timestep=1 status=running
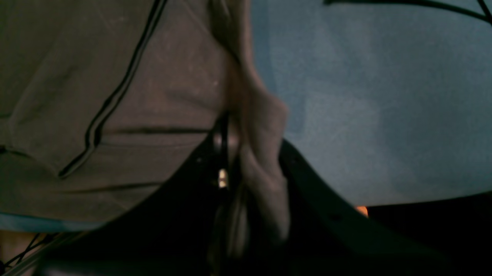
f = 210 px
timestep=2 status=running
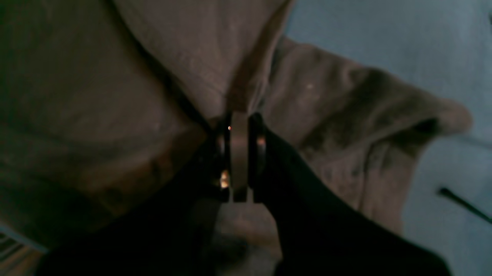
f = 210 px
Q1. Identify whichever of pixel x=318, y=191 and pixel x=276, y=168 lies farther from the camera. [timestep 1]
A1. Pixel x=276, y=168 sits farther back.

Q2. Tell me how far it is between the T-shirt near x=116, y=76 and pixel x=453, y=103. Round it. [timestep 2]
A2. Straight line: 22 cm.

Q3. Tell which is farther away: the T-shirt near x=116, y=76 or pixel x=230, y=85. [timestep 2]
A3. It's the T-shirt near x=116, y=76.

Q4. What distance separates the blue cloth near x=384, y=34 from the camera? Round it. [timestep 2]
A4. 13 cm or so.

